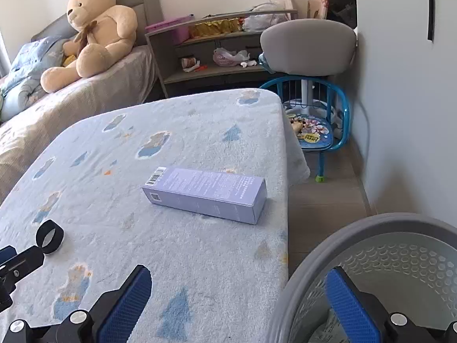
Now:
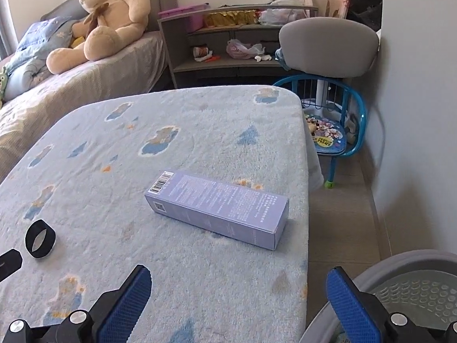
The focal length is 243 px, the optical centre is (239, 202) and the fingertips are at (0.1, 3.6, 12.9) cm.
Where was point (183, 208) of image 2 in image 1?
[175, 195]
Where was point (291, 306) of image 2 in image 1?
[272, 269]
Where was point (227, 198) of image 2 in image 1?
[211, 183]
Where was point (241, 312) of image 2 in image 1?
[228, 278]
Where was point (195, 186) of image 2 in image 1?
[185, 176]
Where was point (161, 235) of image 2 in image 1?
[158, 221]
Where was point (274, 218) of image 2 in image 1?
[251, 194]
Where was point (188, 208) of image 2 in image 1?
[179, 194]
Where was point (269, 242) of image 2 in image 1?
[249, 216]
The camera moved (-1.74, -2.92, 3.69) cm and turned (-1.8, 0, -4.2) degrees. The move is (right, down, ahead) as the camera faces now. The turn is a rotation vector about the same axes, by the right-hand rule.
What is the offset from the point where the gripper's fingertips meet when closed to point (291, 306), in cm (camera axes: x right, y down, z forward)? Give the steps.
Same point in image 1: (272, 269)
Lens distortion: too large to triangulate
Depth ≈ 19.0 cm
Right of the camera ≈ 4.4 cm
Down from the camera ≈ 8.8 cm
From the fingertips = (right, down, depth) − fingertips = (4.4, 8.8, 19.0) − (0.1, 3.6, 12.9) = (4.3, 5.2, 6.1) cm
Would closing now pinch that exact spot? no
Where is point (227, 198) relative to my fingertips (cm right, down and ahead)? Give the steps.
Same point in image 1: (211, 183)
Lens distortion: small
With the camera's turn undone = (211, 183) rotated by (1.8, 0, 4.2) degrees = (213, 173)
Disparity in y = 173 − 198 = -25 px
Pixels from centre = 173 − 202 = -29 px
Depth = (focal length × move down − pixels from centre × move ahead) / disparity = (243 × (-2.92) − (-29) × 3.69) / (-25) = (-709.56 − (-107.01)) / (-25) = -602.55 / (-25) = 24.1 cm
Right of the camera = (x − centre x) × depth / focal length = (227 − 239) × 24.1 / 243 = -1.2 cm
Down from the camera = (y − centre y) × depth / focal length = (198 − 202) × 24.1 / 243 = -0.4 cm
From the fingertips = (right, down, depth) − fingertips = (-1.2, -0.4, 24.1) − (0.1, 3.6, 12.9) = (-1.3, -4.0, 11.2) cm
Would closing now pinch that exact spot? no
